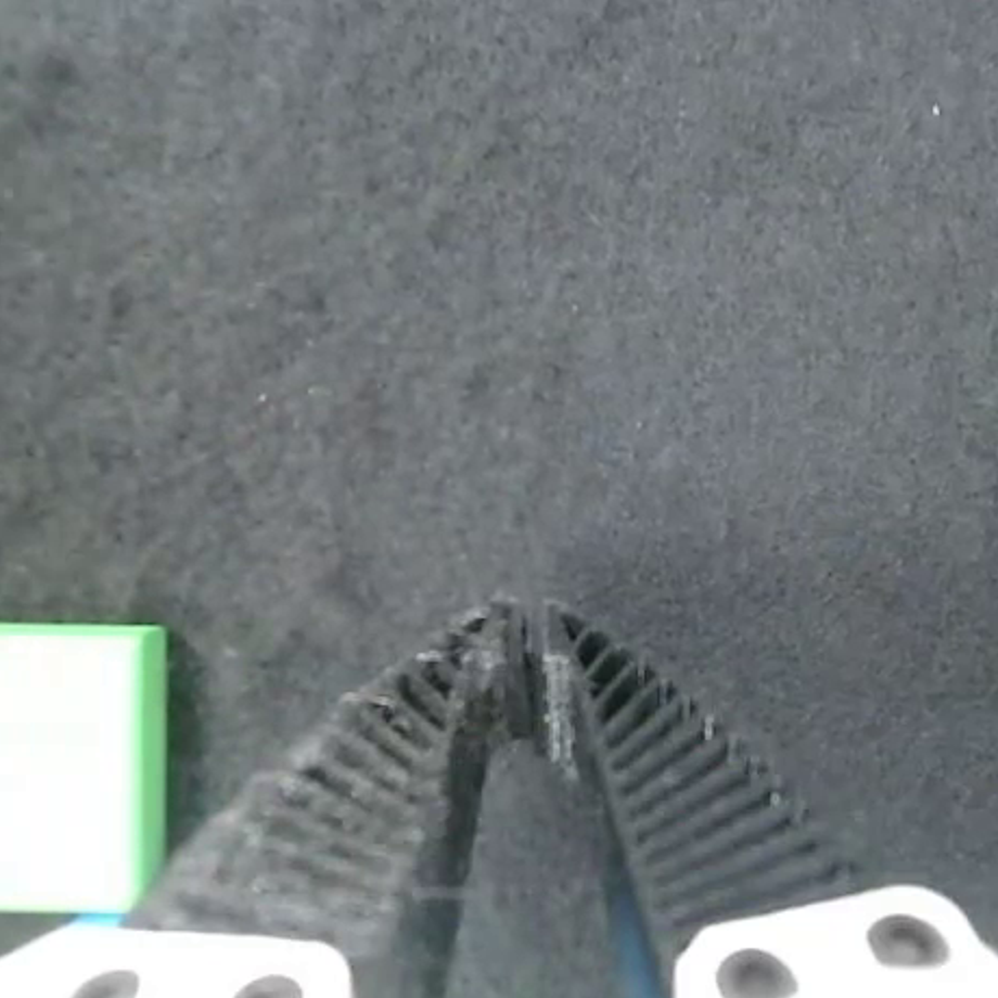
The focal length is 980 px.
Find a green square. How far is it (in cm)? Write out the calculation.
Location: (35, 766)
Edges: (46, 625), (46, 912)
Apparent span = 912 - 625 = 287 px
True span: about 3.5 cm
Depth = focal length * true span / apparent span = 980 * 3.5 / 287 = 12.0 cm
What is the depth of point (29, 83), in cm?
13.1
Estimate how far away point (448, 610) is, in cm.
13.4
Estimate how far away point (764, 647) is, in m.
0.14
